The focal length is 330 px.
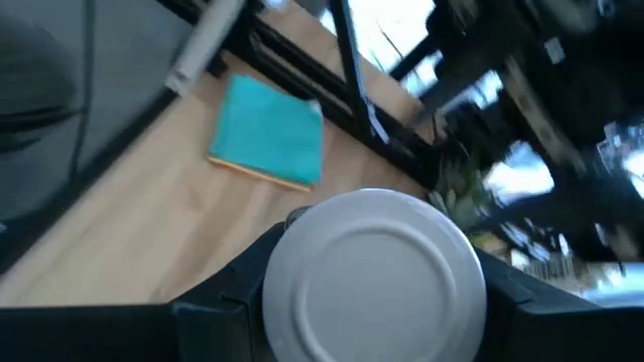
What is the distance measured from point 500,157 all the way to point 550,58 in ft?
0.882

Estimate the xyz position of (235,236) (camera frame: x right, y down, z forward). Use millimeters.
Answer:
(-97, 59, 345)

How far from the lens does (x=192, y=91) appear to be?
0.393 metres

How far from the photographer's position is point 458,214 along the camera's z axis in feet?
1.296

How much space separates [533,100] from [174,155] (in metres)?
0.328

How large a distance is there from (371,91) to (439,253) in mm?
537

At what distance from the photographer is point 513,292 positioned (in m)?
0.062

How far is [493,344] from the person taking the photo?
0.064m

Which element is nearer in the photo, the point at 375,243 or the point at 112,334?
the point at 112,334

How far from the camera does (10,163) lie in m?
0.284

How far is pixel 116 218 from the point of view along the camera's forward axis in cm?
29.7

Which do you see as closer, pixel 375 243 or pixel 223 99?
pixel 375 243

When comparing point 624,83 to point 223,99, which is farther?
point 223,99

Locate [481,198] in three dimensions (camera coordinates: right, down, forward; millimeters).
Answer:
(194, 21, 410)

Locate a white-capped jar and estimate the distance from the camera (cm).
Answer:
(374, 266), 6.2 cm

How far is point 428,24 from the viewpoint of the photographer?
22.1cm

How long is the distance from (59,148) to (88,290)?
138 mm

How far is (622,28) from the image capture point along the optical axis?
0.165 meters
